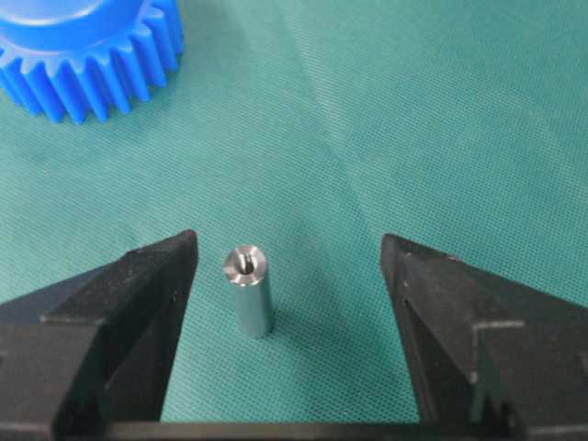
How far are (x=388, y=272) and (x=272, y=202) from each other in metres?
0.072

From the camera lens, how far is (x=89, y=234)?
21.2 centimetres

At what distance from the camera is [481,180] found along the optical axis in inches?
8.66

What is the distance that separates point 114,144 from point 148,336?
0.401ft

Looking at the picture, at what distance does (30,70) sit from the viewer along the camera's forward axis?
20.9cm

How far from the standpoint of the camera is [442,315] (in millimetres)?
113

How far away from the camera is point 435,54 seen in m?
0.248

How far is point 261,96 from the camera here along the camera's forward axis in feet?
0.787

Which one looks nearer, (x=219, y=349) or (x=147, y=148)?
(x=219, y=349)

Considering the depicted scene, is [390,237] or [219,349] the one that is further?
[219,349]

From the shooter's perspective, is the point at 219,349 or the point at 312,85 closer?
the point at 219,349

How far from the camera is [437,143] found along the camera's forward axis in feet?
0.747

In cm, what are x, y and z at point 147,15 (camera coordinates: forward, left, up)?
(21.8, 5.2, 7.8)

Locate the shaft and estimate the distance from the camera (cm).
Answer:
[248, 289], 15.4 cm

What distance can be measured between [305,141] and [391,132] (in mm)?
34

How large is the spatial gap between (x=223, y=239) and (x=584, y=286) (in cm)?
12.4

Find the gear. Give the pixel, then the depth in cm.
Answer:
(93, 55), 21.2 cm

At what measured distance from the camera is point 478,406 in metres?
0.096

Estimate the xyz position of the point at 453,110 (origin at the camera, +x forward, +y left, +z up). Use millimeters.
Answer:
(235, -64, 47)
